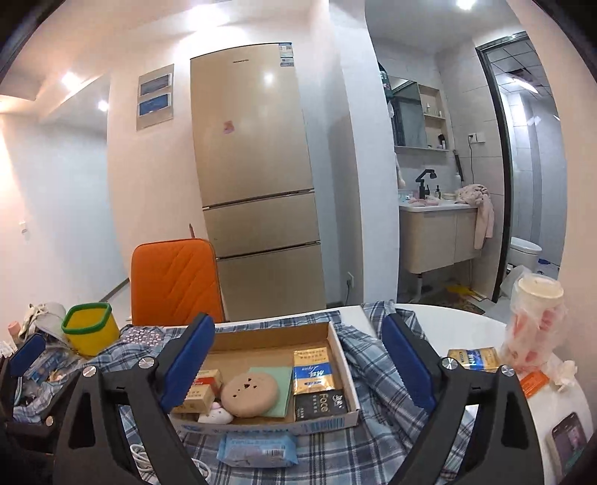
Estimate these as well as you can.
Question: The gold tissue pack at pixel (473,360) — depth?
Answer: 23.2 cm

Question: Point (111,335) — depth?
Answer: 34.9 cm

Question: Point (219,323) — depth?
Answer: 48.3 cm

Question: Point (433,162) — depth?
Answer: 156.1 cm

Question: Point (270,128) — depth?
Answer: 92.0 cm

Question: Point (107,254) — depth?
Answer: 236.5 cm

